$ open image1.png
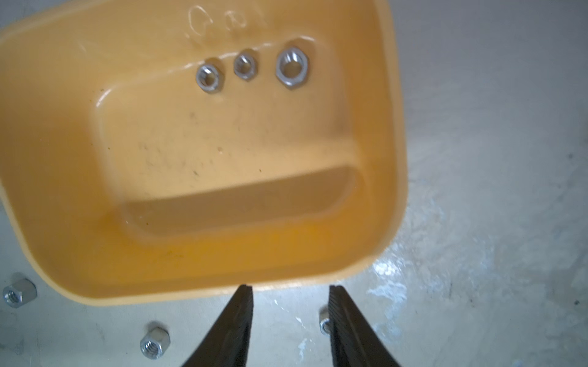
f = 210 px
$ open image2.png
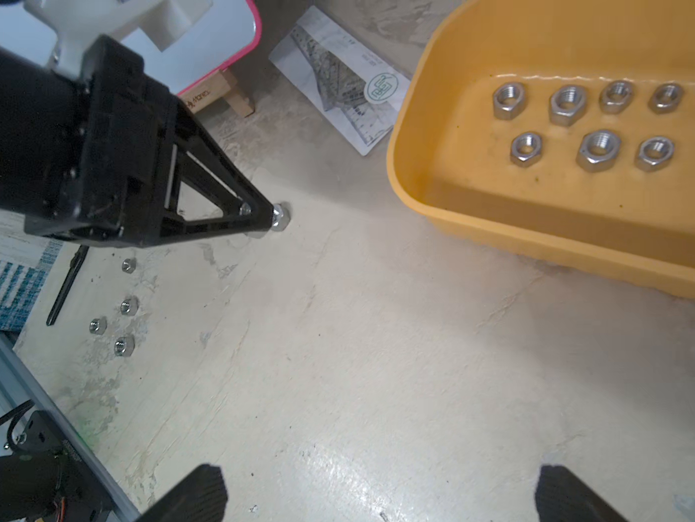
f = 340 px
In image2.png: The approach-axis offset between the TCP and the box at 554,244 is 12 centimetres.
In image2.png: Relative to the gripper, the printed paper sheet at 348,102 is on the left.
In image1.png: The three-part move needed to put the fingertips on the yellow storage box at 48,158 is 18 centimetres left, 3 centimetres up and 8 centimetres forward.
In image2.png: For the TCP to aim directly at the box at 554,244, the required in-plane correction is 9 centimetres right and 3 centimetres up.
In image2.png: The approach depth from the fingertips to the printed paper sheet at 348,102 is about 34 centimetres.
